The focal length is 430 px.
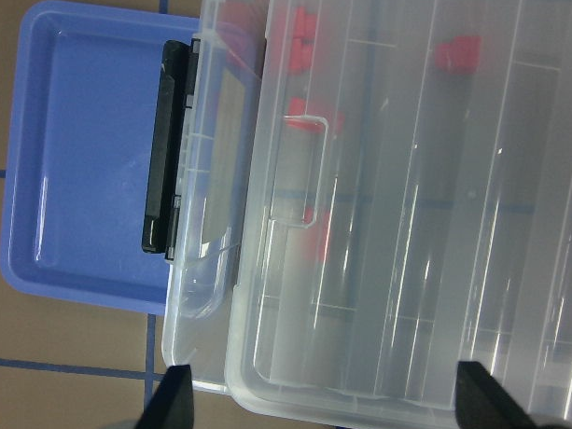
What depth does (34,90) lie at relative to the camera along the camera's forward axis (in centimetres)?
49.2

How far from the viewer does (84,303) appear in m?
0.53

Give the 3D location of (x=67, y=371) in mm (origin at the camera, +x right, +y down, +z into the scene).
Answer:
(-273, 197, 540)

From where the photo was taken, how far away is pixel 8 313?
0.54 meters

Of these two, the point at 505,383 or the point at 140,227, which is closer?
the point at 505,383

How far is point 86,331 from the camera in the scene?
53.3 centimetres

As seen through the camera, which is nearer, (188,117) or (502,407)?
(502,407)

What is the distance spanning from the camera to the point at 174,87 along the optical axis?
35.0 cm

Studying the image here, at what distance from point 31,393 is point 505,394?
0.60 meters

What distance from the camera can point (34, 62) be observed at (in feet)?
1.59

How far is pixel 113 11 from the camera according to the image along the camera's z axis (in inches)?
18.70

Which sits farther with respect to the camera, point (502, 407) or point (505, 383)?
point (505, 383)

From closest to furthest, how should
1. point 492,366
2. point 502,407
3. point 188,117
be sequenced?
1. point 502,407
2. point 492,366
3. point 188,117

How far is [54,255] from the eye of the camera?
0.53 m

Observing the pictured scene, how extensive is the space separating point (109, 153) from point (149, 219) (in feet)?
0.62

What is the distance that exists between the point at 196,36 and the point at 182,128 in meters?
0.07

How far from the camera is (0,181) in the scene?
51.9cm

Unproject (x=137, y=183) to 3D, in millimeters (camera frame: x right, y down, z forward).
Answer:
(-174, -37, 509)

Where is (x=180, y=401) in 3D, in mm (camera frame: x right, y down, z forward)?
(-32, 57, 131)

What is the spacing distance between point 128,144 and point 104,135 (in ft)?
0.10

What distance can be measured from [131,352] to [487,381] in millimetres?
491

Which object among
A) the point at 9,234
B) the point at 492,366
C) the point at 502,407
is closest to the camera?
the point at 502,407

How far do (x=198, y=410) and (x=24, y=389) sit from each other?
22.3 cm
